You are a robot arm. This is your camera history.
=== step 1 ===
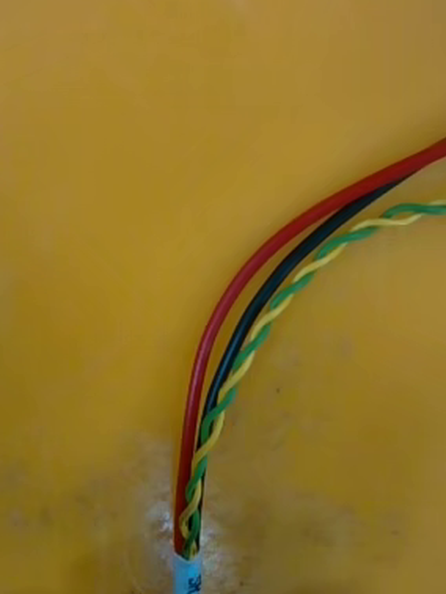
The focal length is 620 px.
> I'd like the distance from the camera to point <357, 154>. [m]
about 0.09 meters
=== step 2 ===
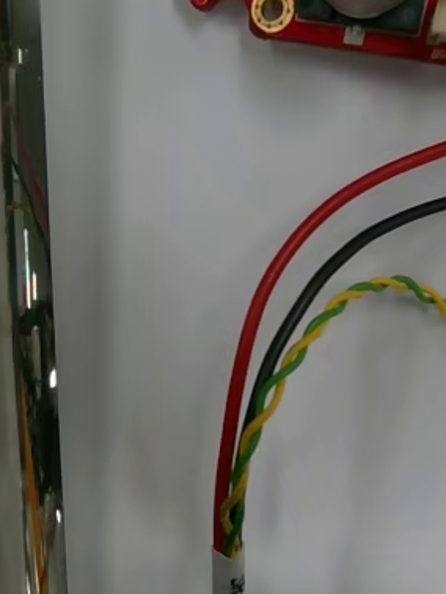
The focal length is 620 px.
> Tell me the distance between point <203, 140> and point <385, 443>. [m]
about 0.06 meters
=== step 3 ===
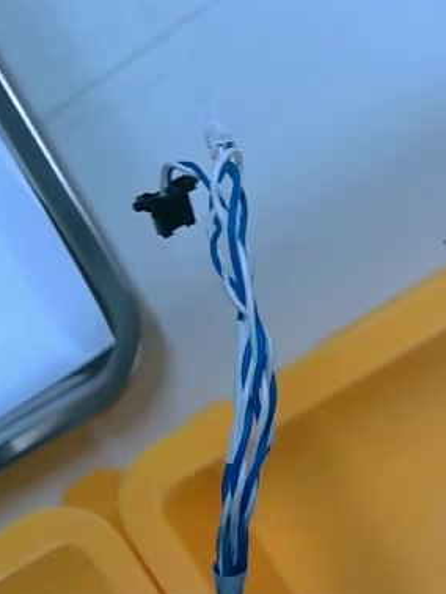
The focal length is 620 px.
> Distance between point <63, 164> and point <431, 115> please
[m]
about 0.16 meters
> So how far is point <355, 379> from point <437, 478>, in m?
about 0.09 meters
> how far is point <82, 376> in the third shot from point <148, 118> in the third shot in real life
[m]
about 0.12 meters
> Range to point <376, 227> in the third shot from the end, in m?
about 0.09 meters
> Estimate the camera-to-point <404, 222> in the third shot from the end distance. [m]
about 0.09 meters
